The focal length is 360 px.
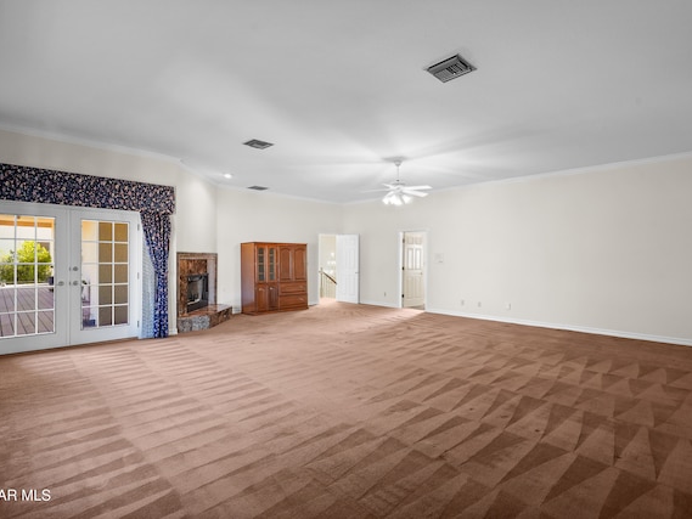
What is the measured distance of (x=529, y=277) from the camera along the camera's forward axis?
6.97 meters

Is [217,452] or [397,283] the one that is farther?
[397,283]

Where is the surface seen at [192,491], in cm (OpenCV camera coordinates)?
(-87, 132, 205)

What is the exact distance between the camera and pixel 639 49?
2.76 m

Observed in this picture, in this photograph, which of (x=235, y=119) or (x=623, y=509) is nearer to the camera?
(x=623, y=509)

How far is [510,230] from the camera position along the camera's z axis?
7236 mm

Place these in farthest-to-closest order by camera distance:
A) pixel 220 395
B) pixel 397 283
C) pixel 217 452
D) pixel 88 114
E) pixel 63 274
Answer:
pixel 397 283
pixel 63 274
pixel 88 114
pixel 220 395
pixel 217 452

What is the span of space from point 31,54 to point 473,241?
734 cm

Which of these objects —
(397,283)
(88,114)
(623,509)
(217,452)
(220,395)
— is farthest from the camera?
(397,283)

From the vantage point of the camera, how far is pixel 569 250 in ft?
21.2

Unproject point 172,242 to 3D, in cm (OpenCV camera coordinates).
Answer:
(-291, -29, 608)

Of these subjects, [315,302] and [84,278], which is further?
[315,302]

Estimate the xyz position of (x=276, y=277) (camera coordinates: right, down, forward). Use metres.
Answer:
(-1.64, 0.43, 8.54)

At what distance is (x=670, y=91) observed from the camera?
3.44 meters

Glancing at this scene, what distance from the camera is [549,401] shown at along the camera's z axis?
326 centimetres

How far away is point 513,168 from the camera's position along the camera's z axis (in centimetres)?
640

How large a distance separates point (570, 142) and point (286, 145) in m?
4.08

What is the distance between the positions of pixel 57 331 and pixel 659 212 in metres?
9.27

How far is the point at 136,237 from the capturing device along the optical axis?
586 cm

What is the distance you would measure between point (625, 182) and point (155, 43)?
22.7 feet

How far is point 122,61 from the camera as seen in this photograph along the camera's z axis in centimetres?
311

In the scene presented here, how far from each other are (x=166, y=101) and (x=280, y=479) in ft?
12.5

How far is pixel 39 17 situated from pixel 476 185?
720 cm
